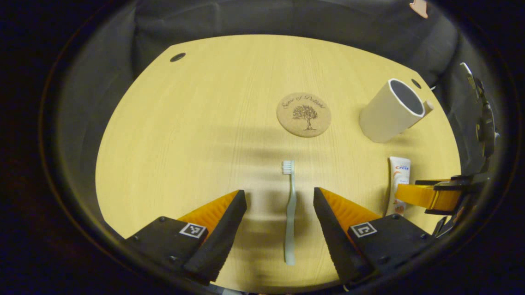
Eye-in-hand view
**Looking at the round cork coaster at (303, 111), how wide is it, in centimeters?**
roughly 8.2 centimeters

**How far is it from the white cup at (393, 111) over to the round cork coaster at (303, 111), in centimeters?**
roughly 13.0 centimeters

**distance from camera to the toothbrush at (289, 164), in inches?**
roughly 7.0 inches

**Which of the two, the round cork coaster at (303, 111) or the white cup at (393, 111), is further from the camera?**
the round cork coaster

